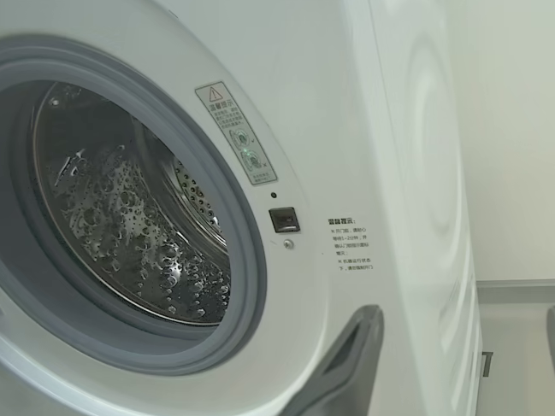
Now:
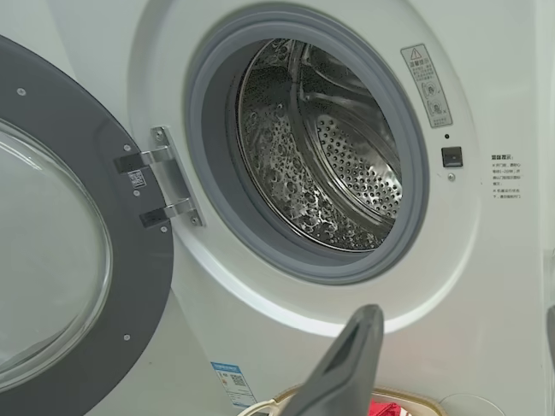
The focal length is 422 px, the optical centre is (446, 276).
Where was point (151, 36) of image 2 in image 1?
out of view
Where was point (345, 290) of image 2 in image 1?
[188, 380]
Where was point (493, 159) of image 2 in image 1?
[331, 224]
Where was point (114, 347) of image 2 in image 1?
out of view
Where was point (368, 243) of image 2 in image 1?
[215, 318]
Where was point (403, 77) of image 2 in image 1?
[204, 124]
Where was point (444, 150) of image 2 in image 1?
[273, 212]
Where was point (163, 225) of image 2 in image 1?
out of view
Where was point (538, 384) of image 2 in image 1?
out of view
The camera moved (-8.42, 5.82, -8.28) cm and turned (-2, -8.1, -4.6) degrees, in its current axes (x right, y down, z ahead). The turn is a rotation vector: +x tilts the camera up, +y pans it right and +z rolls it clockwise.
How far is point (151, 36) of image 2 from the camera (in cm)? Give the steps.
Match in image 1: out of view, so can't triangulate
Depth by eye ≈ 46.5 cm
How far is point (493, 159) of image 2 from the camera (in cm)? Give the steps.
Match in image 1: (331, 224)
Lens distortion: small
Without the rotation = (331, 224) rotated by (2, 8.1, 4.6) degrees = (398, 204)
Disparity in x = 398 - 493 = -95 px
Pixels from centre = 398 - 446 = -48 px
Depth = (focal length · move right - pixels from centre · move ahead) / disparity = (422 · (-8.42) - (-48) · (-8.28)) / (-95) = (-3553.24 - 397.44) / (-95) = -3950.68 / (-95) = 41.6 cm
